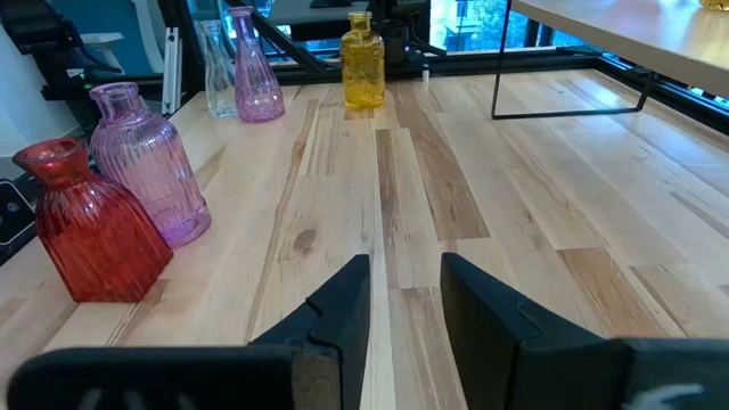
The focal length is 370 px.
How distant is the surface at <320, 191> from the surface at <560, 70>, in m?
About 0.552 meters.
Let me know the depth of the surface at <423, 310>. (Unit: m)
Approximately 0.246 meters.
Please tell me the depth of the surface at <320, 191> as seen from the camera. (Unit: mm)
It's 374 millimeters away.
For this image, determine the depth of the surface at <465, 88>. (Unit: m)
Roughly 0.619 meters from the viewpoint.
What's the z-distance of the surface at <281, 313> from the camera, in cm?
The surface at <281, 313> sits about 24.9 centimeters away.
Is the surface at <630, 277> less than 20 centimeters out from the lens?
No.
